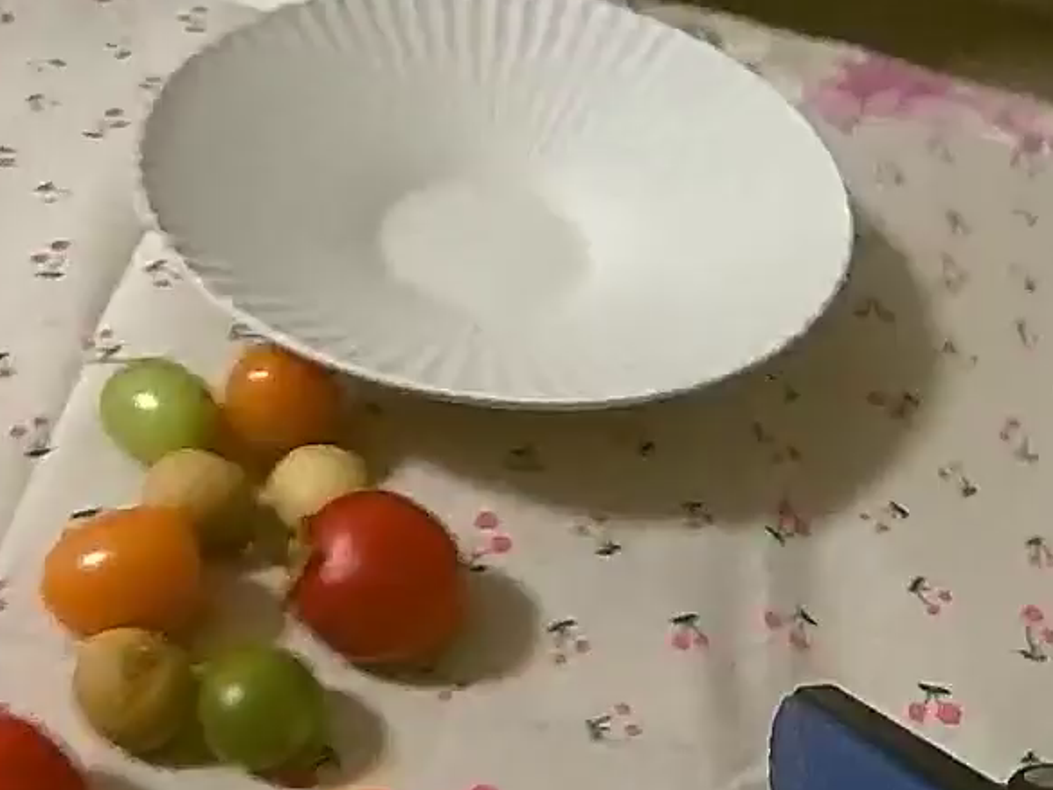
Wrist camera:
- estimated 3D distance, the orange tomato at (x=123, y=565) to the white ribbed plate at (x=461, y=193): 8 inches
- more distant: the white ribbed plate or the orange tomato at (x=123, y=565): The white ribbed plate
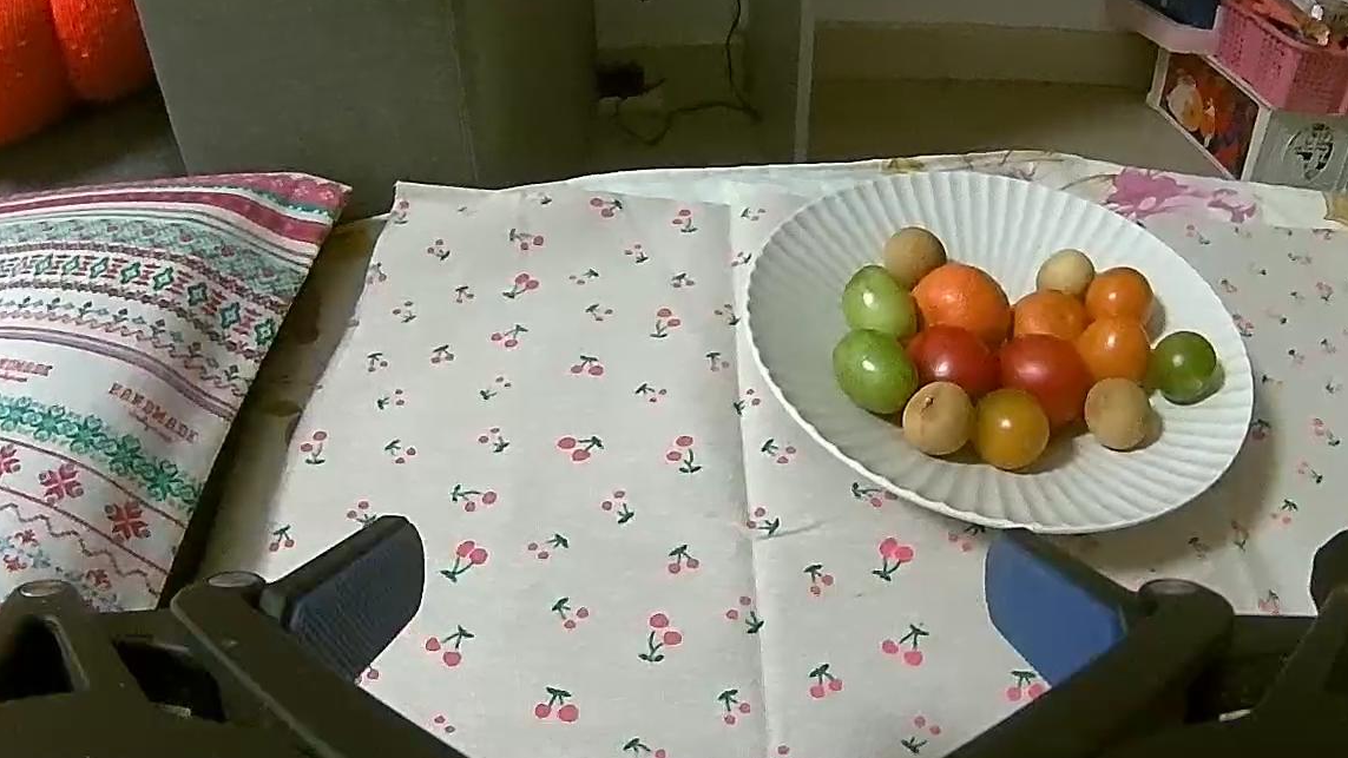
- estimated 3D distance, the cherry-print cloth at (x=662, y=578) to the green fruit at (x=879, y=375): 4 inches
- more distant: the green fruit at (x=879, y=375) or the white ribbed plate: The white ribbed plate
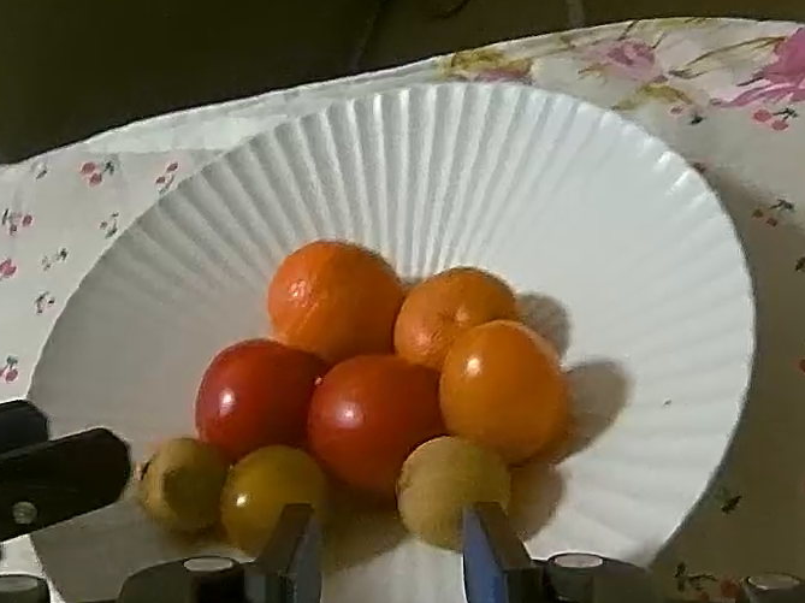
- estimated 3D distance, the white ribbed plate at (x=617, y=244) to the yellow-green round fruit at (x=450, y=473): 4 inches
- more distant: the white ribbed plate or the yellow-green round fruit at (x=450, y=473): The white ribbed plate
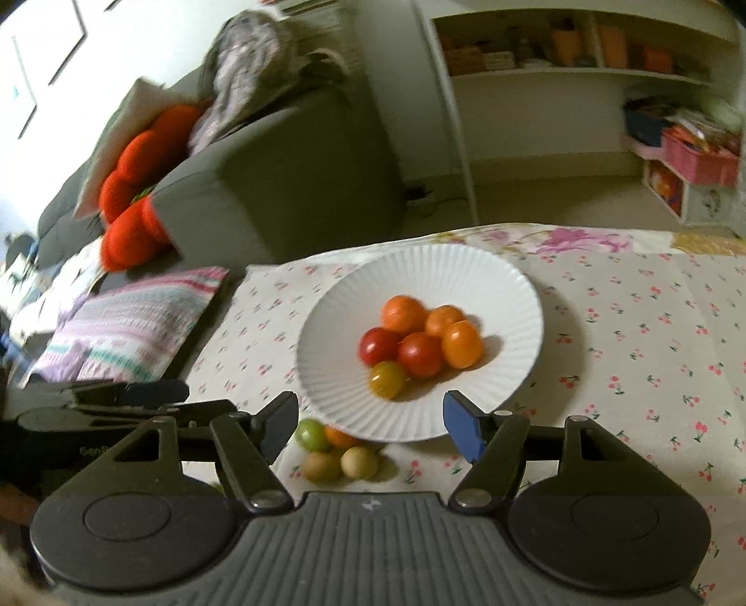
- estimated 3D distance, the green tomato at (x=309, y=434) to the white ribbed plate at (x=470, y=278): 8 inches
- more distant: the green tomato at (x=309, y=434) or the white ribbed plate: The white ribbed plate
